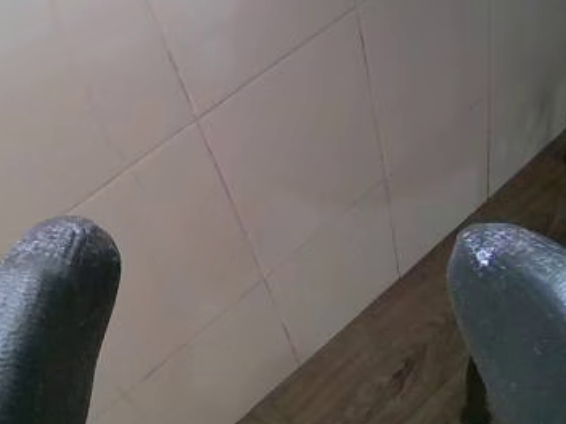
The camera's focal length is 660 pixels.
<question>Tell me the distance from the viewpoint to point (132, 360).</question>
<answer>The camera is separated from point (132, 360) by 27.5 inches.</answer>
<question>Judge whether point (176, 177) lies more than 40 inches away from the camera. Reply YES or NO.</question>
<answer>NO</answer>
<question>the depth at point (401, 156)?</question>
<answer>From the viewpoint of this photo, point (401, 156) is 31.8 inches away.</answer>
<question>Point (198, 280) vs point (86, 21), which is nearer the lens?</question>
<answer>Of point (198, 280) and point (86, 21), the one in front from the camera's view is point (86, 21).</answer>
<question>Is point (287, 219) at less than 52 inches from the camera? Reply YES or NO.</question>
<answer>YES</answer>
<question>How far into the scene is point (267, 206), counting from the camera?</question>
<answer>Looking through the camera, point (267, 206) is about 27.4 inches away.</answer>
